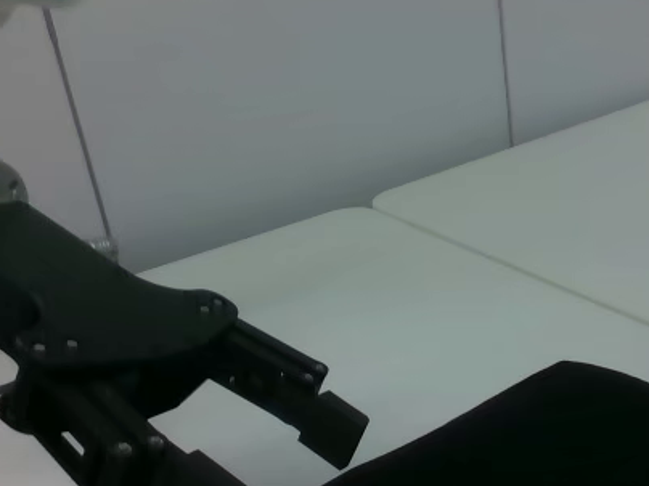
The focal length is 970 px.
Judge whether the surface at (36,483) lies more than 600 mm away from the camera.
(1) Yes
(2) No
(2) No
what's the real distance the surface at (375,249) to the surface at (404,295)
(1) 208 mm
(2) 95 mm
(2) 95 mm
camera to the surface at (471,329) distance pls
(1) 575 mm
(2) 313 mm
(1) 575 mm
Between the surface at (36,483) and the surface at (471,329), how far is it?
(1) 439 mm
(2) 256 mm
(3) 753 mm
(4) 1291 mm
(2) 256 mm
